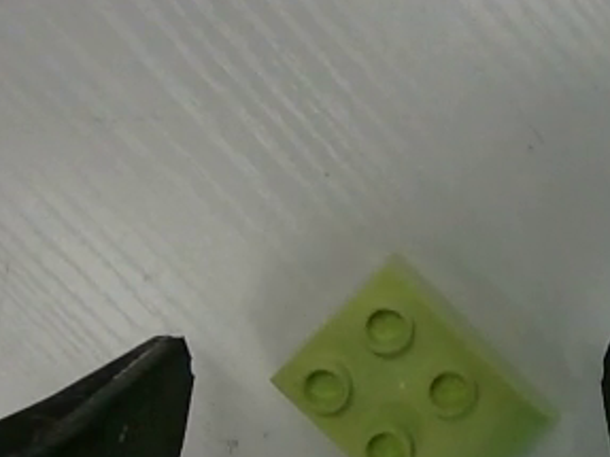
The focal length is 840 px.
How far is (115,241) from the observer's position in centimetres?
17.7

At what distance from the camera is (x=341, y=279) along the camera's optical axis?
17.0 centimetres

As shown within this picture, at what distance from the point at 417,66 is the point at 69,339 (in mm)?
92

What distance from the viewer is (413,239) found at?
0.546 feet

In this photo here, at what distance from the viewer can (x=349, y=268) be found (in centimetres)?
17.0

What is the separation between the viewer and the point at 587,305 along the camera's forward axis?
0.531 ft

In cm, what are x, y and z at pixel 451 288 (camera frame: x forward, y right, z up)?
(16.6, 3.0, -1.2)

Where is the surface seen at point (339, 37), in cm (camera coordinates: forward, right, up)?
(16.5, 0.7, 3.7)

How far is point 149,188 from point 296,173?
0.03 m

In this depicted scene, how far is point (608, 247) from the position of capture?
0.16 metres

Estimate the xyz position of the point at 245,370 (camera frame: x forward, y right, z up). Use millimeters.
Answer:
(176, -12, -30)

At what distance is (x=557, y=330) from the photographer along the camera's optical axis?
0.536 feet

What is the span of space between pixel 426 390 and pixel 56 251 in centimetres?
8.3

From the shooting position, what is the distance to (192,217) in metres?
0.17

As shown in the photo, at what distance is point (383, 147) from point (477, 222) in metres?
0.02

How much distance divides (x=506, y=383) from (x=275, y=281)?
2.03 inches

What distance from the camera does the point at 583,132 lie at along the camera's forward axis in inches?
6.23

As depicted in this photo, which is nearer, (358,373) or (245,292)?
(358,373)

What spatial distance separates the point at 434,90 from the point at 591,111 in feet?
0.10
